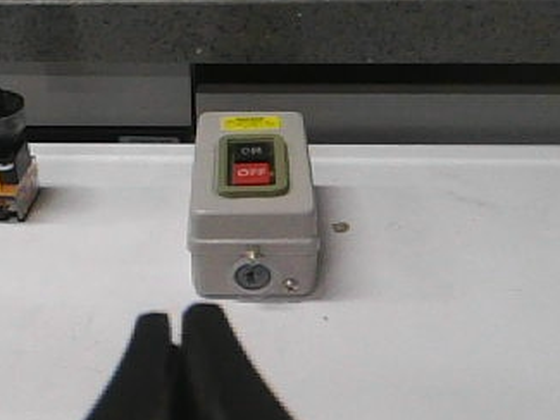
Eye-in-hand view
direct distance the surface at [342, 133]–the surface at [161, 155]: 11.2 centimeters
direct distance the surface at [285, 26]–the surface at [204, 379]: 39.9 centimeters
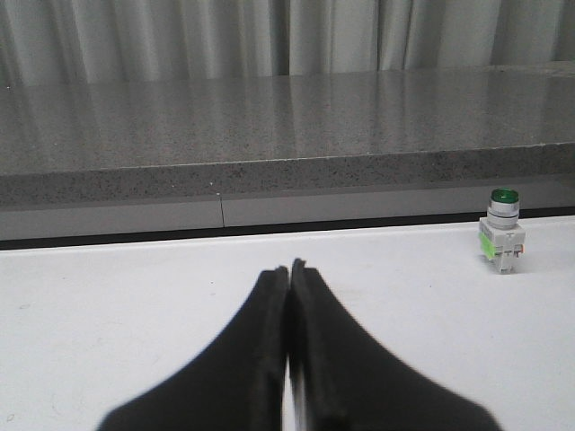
direct distance the surface at [188, 232]–the surface at [389, 39]: 74.3 centimeters
direct distance the surface at [216, 366]–the surface at [363, 345]: 2.7 centimeters
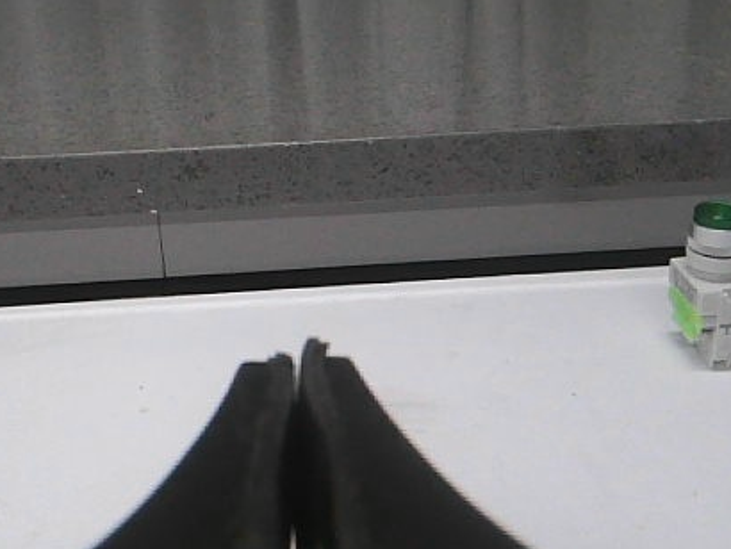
direct distance the surface at [726, 77]–the surface at [38, 196]: 44.0 centimeters
direct distance the surface at [264, 505]–the surface at [430, 450]: 33.3 centimeters
